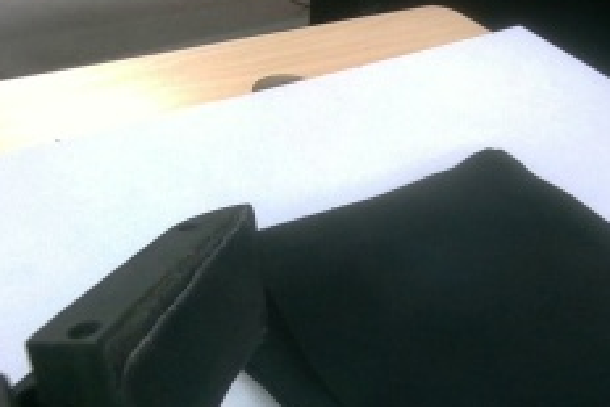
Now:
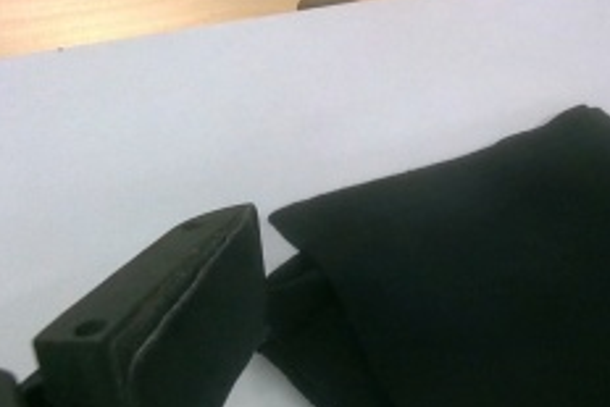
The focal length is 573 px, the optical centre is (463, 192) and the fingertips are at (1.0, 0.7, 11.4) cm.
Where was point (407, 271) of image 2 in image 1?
[337, 284]
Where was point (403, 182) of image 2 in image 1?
[332, 216]
